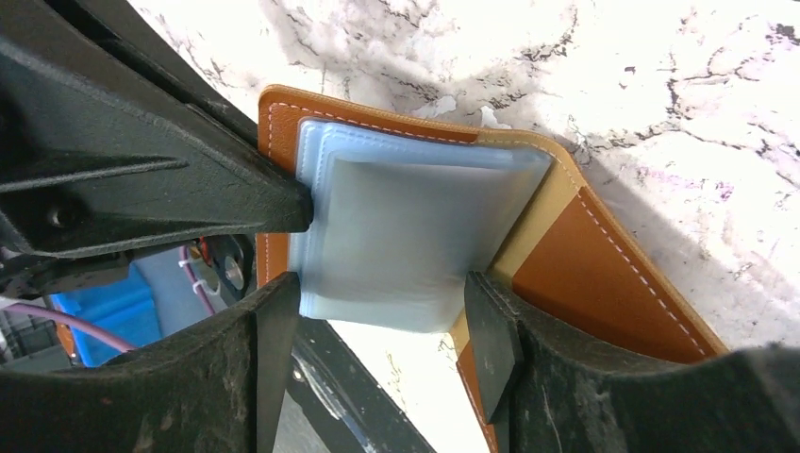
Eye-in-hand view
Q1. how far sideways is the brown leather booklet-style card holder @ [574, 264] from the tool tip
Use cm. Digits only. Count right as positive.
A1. 5.3

